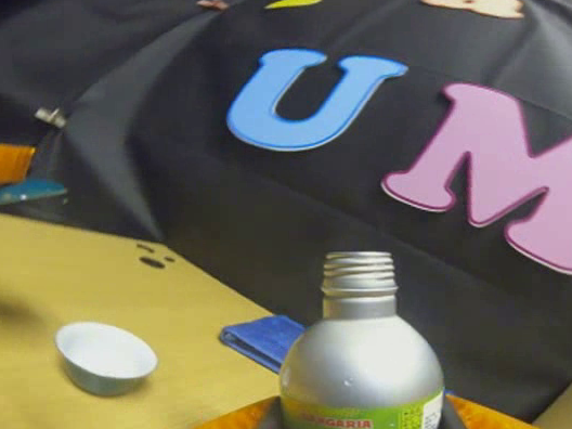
**Given the point at (181, 120) and the lidless white teacup located at (104, 355), return the one farther from the camera.**
The point at (181, 120)

**Work out whether the point at (519, 153) or the point at (274, 228) is the more distant one.**
The point at (274, 228)

**Is the camera more than 30 cm away from the point at (486, 158)? True or false?**
True

**Out of the point at (121, 132) and the point at (426, 423), which is closer in?**
The point at (426, 423)

**Along the viewing direction, how far away is the point at (306, 83)? A rough figure will do.**
61 cm

